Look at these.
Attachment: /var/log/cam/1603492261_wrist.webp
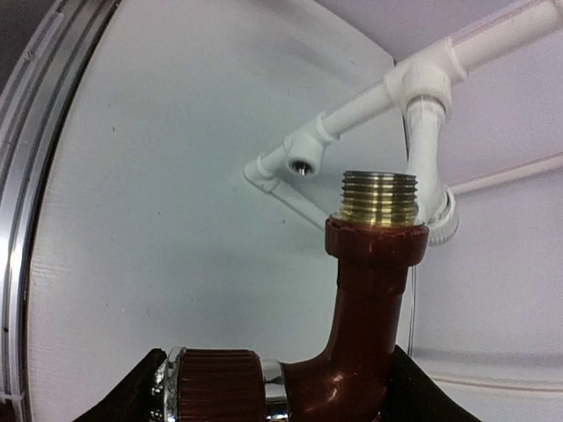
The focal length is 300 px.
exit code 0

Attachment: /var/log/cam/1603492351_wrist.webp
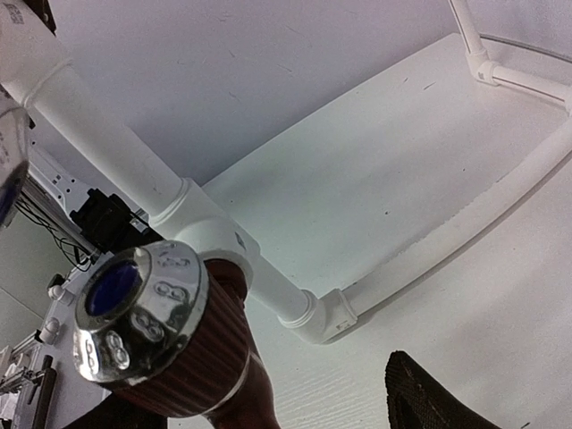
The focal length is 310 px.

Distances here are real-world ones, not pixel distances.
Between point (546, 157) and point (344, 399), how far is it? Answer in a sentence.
Taking depth into account, point (344, 399) and point (546, 157) are 293 millimeters apart.
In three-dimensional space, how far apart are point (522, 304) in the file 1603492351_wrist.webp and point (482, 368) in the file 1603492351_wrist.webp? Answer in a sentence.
Point (522, 304) in the file 1603492351_wrist.webp and point (482, 368) in the file 1603492351_wrist.webp are 56 millimeters apart.
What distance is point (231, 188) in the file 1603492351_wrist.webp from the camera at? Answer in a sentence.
Seen from the camera, point (231, 188) in the file 1603492351_wrist.webp lies at a depth of 551 millimeters.
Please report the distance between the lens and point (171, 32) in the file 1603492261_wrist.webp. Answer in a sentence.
The depth of point (171, 32) in the file 1603492261_wrist.webp is 410 millimeters.
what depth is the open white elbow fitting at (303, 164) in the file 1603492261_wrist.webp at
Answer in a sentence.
The open white elbow fitting at (303, 164) in the file 1603492261_wrist.webp is at a depth of 316 millimeters.
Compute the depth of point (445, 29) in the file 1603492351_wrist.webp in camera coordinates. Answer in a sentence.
In camera coordinates, point (445, 29) in the file 1603492351_wrist.webp has a depth of 515 millimeters.
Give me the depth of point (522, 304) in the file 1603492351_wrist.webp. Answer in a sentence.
The photo places point (522, 304) in the file 1603492351_wrist.webp at a depth of 169 millimeters.
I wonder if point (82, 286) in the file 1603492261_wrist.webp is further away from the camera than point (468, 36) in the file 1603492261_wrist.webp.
Yes
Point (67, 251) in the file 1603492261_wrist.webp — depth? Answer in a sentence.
Point (67, 251) in the file 1603492261_wrist.webp lies at roughly 293 millimeters from the camera.
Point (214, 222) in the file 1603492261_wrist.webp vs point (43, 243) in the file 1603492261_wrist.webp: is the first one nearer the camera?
No
